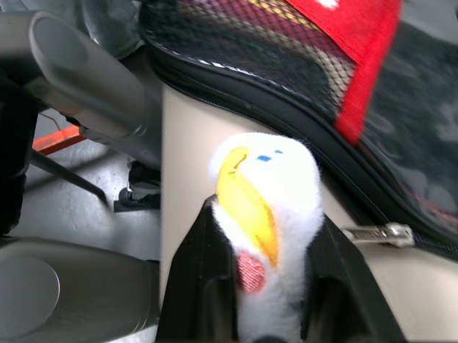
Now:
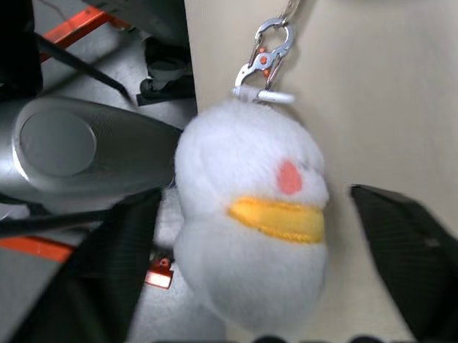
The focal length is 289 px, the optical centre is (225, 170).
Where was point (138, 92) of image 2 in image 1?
[117, 198]
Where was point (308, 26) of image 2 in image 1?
hidden
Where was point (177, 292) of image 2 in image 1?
out of view
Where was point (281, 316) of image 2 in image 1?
out of view
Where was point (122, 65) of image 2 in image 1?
[106, 172]
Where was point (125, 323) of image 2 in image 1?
on the gripper
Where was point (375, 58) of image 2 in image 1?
hidden
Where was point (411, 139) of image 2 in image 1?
out of view
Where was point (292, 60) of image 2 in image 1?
hidden
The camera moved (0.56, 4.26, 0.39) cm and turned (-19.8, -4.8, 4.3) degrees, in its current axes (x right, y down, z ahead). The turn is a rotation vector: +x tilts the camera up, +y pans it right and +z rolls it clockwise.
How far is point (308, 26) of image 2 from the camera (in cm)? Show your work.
Same point in image 1: hidden, so can't triangulate
Estimated depth ≈ 12.3 cm
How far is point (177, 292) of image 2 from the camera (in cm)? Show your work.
Same point in image 1: out of view, so can't triangulate
Estimated depth ≈ 78.1 cm
